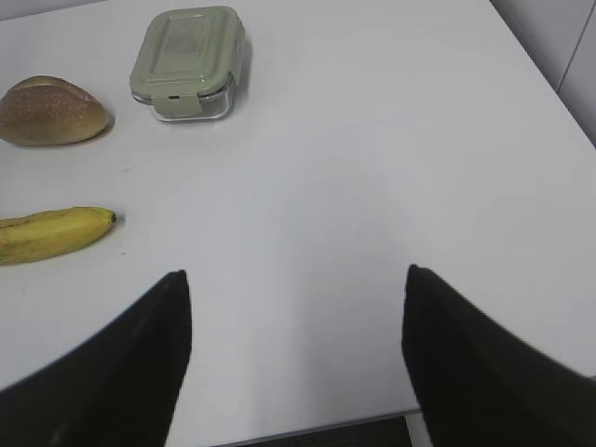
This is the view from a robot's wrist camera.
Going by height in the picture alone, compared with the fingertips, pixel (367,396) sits lower.
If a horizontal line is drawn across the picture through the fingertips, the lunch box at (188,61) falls above it.
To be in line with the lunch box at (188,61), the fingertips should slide 9.8cm left.
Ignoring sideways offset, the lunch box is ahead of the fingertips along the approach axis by 37.0cm.
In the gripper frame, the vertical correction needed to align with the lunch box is 1.6cm up.
